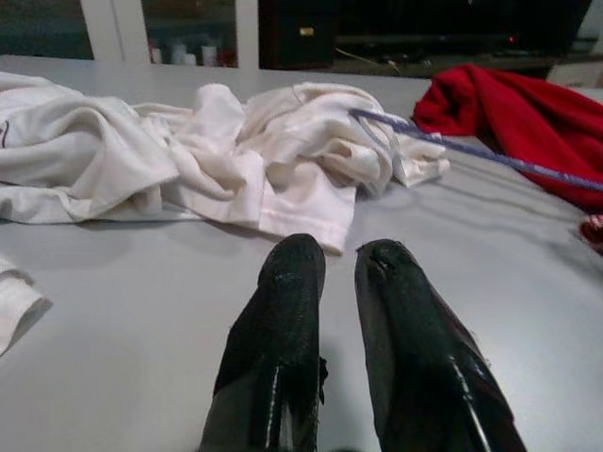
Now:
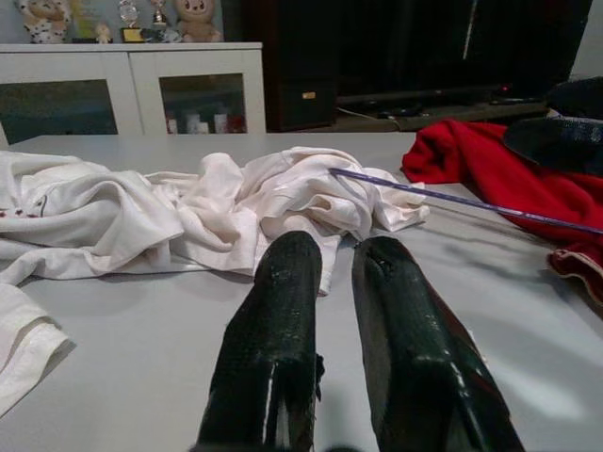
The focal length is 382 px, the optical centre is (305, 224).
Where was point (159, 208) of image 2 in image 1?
[150, 145]
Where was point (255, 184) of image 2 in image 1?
[260, 123]
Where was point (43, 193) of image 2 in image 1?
[5, 119]
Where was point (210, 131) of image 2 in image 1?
[198, 64]
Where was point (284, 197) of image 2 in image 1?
[296, 140]
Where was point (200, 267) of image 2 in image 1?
[196, 217]
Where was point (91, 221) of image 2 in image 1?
[66, 157]
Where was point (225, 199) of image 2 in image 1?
[225, 139]
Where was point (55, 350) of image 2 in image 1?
[26, 311]
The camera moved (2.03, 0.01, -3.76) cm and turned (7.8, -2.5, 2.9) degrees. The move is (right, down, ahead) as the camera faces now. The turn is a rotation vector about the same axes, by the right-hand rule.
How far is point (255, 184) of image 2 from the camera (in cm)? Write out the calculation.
Match in image 1: (260, 123)
Lens distortion: small
With the camera's turn undone = (260, 123) rotated by (-7.8, 2.5, -2.9) degrees = (274, 179)
Disparity in x = 274 - 255 = 19 px
Pixels from centre = 274 - 305 = -31 px
Depth = (focal length × move right - pixels from centre × move ahead) / disparity = (382 × 2.03 - (-31) × (-3.76)) / 19 = (775.46 - 116.56) / 19 = 658.9 / 19 = 34.7 cm
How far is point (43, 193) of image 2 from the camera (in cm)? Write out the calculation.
Match in image 1: (5, 119)
Lens distortion: small
With the camera's turn undone = (5, 119) rotated by (-7.8, 2.5, -2.9) degrees = (35, 190)
Disparity in x = 35 - 43 = -8 px, too small to triangulate
Estimated depth ≈ 31.1 cm
